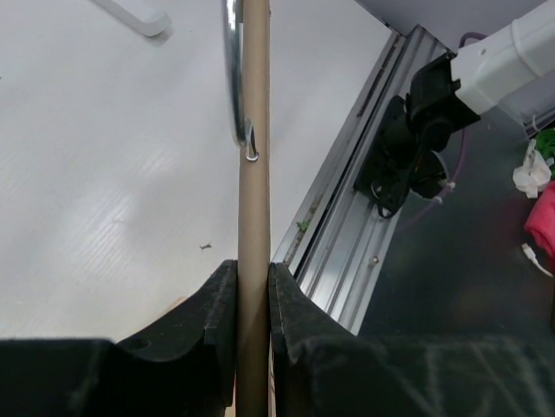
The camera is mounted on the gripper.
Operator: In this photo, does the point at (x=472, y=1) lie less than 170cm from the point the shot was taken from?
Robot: yep
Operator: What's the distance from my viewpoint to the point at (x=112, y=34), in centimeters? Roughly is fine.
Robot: Approximately 46cm.
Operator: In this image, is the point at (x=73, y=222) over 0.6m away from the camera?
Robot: nope
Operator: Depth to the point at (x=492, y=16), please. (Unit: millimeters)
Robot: The point at (x=492, y=16) sits about 676mm away.
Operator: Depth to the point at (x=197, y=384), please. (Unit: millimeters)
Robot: 62mm.
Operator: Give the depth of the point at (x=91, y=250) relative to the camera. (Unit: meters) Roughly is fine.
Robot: It's roughly 0.37m from the lens.
